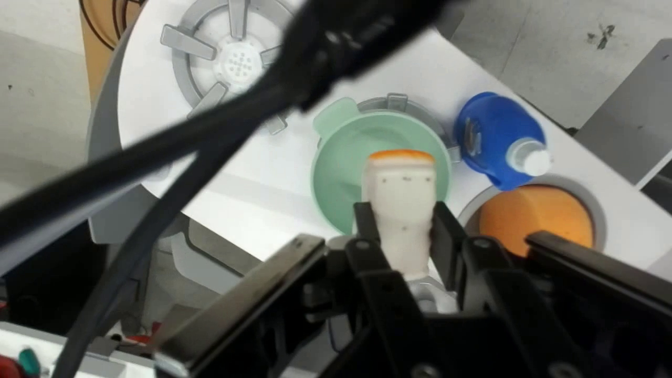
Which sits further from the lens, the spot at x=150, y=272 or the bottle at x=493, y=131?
The spot at x=150, y=272.

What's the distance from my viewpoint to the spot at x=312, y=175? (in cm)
32.2 cm.

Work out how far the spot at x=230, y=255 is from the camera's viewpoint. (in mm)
1392 mm.

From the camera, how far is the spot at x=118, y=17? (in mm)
969 mm.

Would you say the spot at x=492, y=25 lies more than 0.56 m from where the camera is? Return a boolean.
True

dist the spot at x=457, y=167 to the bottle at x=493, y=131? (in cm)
8.9 cm.

